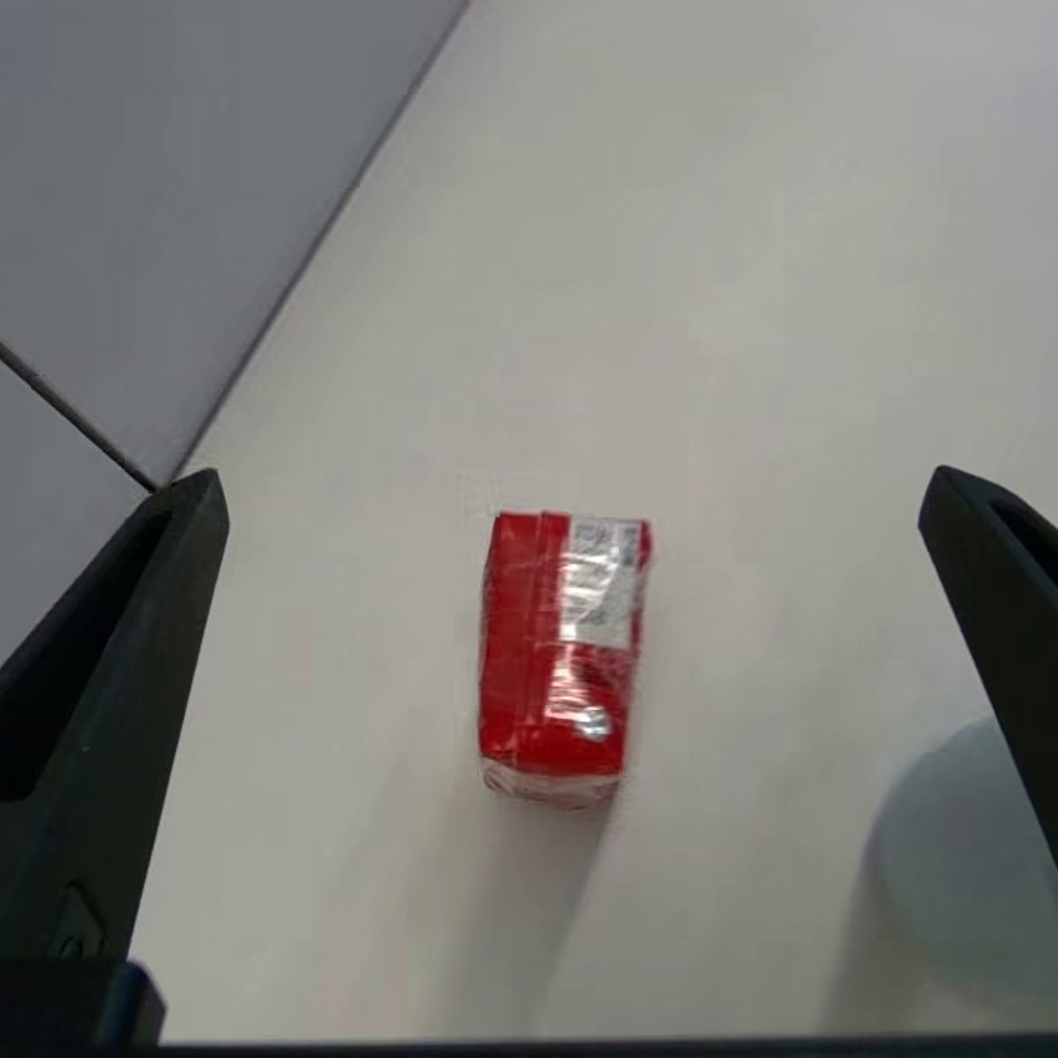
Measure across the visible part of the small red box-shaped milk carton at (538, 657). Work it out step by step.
Real size ≈ 2.8 cm
Edge pixels: (483, 652), (635, 667)
Size in pixels = sqrt((635 - 483)^2 + (667 - 652)^2) = 153 px
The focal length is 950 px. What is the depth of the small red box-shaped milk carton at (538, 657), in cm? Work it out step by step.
Distance = focal length * real size / size in pixels = 950 * 2.8 / 153 = 17.4 cm
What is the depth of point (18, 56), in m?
0.189
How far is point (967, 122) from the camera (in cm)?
31.2
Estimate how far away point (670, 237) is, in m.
0.307
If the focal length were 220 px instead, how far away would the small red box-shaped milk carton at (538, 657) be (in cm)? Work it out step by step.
Distance = focal length * real size / size in pixels = 220 * 2.8 / 153 = 4.0 cm
